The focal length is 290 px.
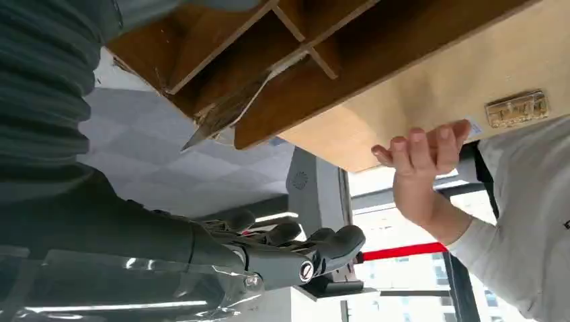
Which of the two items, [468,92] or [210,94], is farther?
[468,92]

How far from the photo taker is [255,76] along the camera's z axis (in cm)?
17.1

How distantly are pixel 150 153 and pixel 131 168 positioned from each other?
1.400ft

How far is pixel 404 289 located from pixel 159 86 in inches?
155.12

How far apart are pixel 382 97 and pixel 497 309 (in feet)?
11.388

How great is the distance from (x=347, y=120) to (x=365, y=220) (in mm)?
3937

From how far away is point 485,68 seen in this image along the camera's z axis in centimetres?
36.1

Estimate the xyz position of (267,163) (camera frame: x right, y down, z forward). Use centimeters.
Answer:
(-15.8, 0.2, 261.1)

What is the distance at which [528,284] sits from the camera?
0.588 metres

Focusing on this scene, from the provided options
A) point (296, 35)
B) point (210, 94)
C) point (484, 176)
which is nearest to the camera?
point (296, 35)

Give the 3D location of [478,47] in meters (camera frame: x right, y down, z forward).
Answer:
(0.222, -0.133, 0.331)

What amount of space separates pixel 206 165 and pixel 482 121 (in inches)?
93.05

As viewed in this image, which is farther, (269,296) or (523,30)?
(269,296)

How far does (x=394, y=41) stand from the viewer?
142mm

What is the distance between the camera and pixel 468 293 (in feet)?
9.509

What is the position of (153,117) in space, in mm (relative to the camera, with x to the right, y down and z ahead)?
(-839, -290, 1844)

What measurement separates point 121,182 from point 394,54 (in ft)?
10.786

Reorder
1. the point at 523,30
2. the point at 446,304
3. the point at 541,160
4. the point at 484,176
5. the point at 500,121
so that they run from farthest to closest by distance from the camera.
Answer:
the point at 446,304
the point at 484,176
the point at 541,160
the point at 500,121
the point at 523,30

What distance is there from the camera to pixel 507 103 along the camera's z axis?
41.7 cm

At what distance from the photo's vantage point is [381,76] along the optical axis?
5.61 inches

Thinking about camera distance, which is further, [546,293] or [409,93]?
[546,293]

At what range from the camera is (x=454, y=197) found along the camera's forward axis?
330.4 centimetres

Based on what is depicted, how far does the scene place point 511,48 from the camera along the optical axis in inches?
13.09
